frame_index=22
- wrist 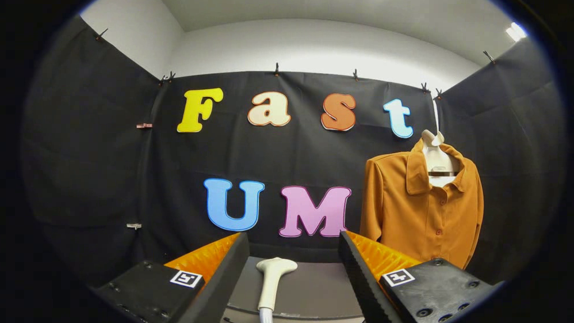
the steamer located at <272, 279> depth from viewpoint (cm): 37.5
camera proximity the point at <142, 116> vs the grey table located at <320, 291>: grey table located at <320, 291>
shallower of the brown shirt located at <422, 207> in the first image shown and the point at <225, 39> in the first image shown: brown shirt located at <422, 207> in the first image shown
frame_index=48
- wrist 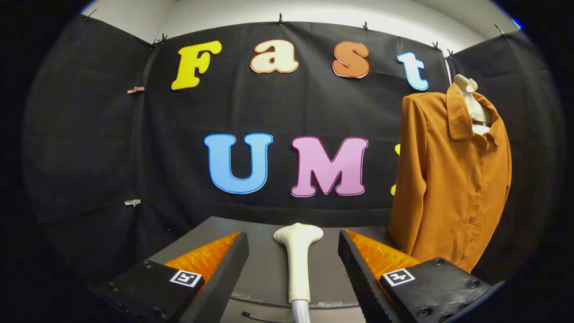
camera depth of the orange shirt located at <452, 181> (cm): 28.8
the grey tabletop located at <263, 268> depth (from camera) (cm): 33.6
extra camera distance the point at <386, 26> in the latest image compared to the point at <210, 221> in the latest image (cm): 27.2
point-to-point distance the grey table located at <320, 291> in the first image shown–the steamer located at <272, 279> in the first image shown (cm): 12.7
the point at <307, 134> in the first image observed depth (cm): 99.8
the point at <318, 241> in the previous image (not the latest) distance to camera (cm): 87.0
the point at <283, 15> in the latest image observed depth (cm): 80.9
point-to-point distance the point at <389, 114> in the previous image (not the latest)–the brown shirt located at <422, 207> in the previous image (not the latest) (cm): 81.9
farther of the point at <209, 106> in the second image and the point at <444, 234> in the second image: point at <209, 106> in the second image
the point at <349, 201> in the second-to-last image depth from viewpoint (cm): 89.9
